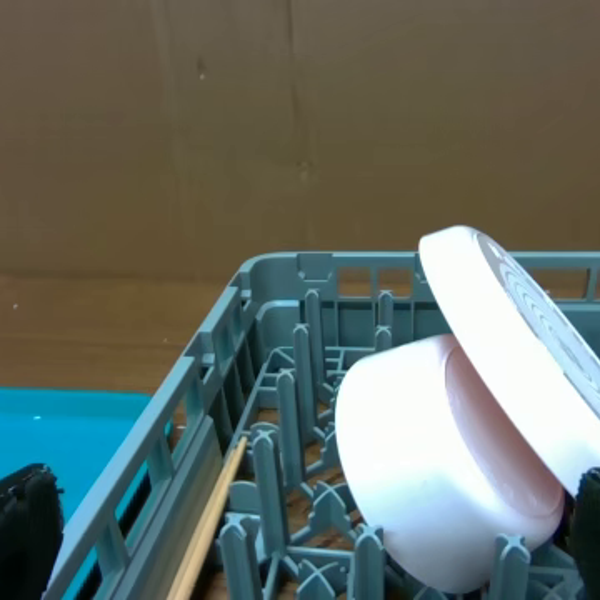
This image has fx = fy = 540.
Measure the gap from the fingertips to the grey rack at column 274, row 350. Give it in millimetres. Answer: 358
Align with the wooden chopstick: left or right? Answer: left
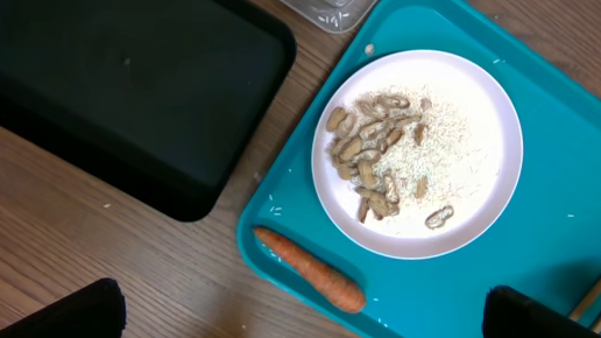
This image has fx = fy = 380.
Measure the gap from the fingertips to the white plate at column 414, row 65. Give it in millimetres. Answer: 282
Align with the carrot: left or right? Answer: right
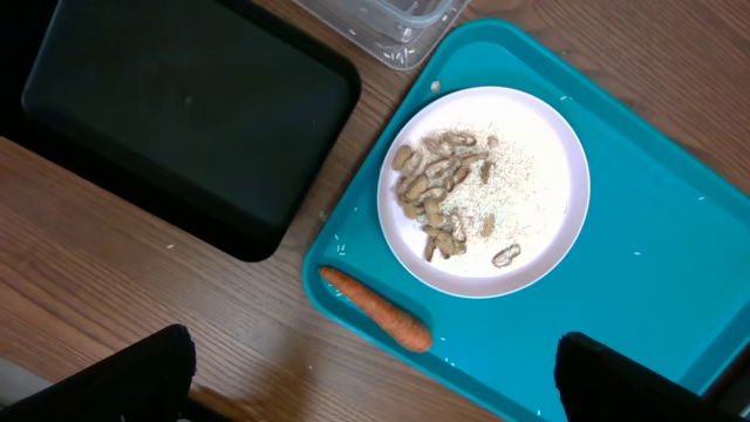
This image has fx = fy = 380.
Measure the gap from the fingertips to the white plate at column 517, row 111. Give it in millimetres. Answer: 293
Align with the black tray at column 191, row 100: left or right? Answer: left
